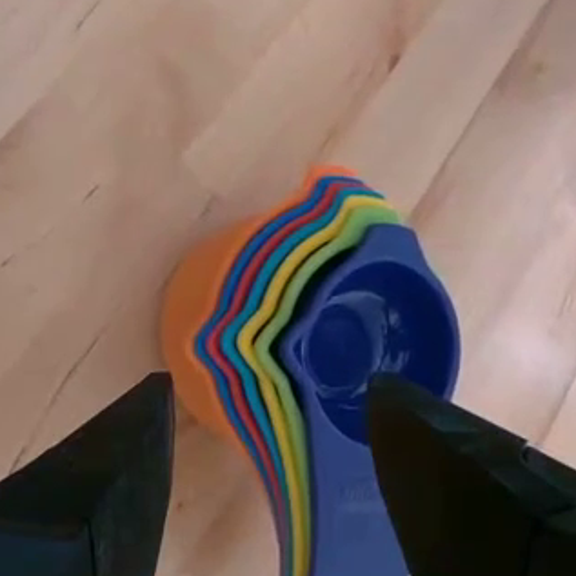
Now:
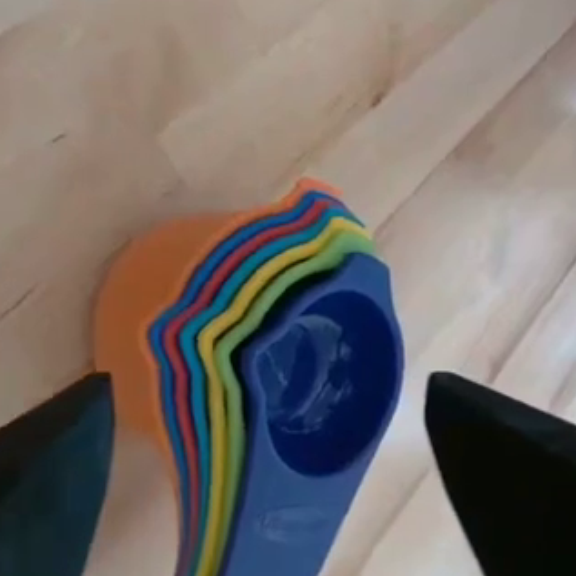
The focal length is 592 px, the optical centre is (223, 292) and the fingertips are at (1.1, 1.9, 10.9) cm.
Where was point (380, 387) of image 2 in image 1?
[439, 347]
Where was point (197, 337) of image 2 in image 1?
[236, 340]
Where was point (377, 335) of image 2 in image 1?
[421, 296]
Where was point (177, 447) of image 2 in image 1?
[248, 444]
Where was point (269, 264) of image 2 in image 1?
[291, 257]
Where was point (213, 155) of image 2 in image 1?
[238, 164]
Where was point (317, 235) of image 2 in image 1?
[333, 218]
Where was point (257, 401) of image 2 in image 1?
[305, 388]
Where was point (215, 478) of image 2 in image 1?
[287, 466]
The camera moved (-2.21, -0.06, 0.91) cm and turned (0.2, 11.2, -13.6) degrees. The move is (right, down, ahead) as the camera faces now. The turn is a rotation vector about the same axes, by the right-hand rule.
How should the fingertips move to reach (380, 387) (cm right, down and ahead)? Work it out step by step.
Match in image 1: (439, 347)
Lens distortion: small
With the camera's turn undone = (439, 347) rotated by (-0.2, -11.2, 13.6) degrees = (298, 380)
Parallax in x = 298 - 380 = -82 px
Pixels from centre = 298 - 223 = 75 px
Depth = (focal length * move right - pixels from centre * move ahead) / parallax = (592 * (-2.21) - 75 * 0.91) / (-82) = (-1308.32 - 68.25) / (-82) = -1376.57 / (-82) = 16.8 cm
Right of the camera = (x - centre x) * depth / focal length = (380 - 223) * 16.8 / 592 = 4.5 cm
Down from the camera = (y - centre y) * depth / focal length = (387 - 292) * 16.8 / 592 = 2.7 cm
Offset = (right, down, depth) - fingertips = (4.5, 2.7, 16.8) - (1.1, 1.9, 10.9) = (3.4, 0.8, 5.9) cm
Would the fingertips close on that exact spot? no
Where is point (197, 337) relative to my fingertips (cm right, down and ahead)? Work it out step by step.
Match in image 1: (236, 340)
Lens distortion: small
With the camera's turn undone = (236, 340) rotated by (-0.2, -11.2, 13.6) degrees = (108, 331)
Parallax in x = 108 - 197 = -89 px
Pixels from centre = 108 - 223 = -115 px
Depth = (focal length * move right - pixels from centre * move ahead) / parallax = (592 * (-2.21) - (-115) * 0.91) / (-89) = (-1308.32 - (-104.65)) / (-89) = -1203.67 / (-89) = 13.5 cm
Right of the camera = (x - centre x) * depth / focal length = (197 - 223) * 13.5 / 592 = -0.6 cm
Down from the camera = (y - centre y) * depth / focal length = (337 - 292) * 13.5 / 592 = 1.0 cm
Offset = (right, down, depth) - fingertips = (-0.6, 1.0, 13.5) - (1.1, 1.9, 10.9) = (-1.7, -0.9, 2.6) cm
Would the fingertips close on that exact spot? no
